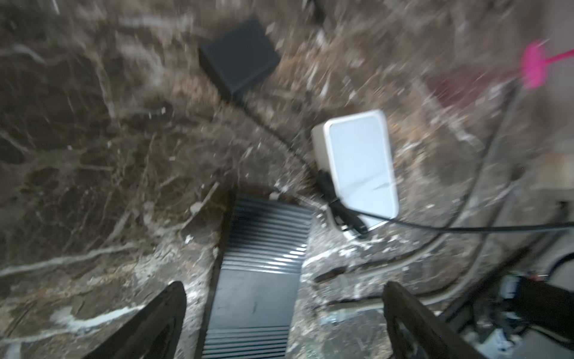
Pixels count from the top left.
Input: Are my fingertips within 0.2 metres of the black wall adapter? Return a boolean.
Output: true
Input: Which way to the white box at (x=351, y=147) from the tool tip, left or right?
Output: right
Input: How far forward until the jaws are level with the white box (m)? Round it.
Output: 0.12 metres
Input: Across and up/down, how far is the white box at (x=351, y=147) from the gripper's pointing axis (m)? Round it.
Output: right: 0.06 metres, then up: 0.03 metres
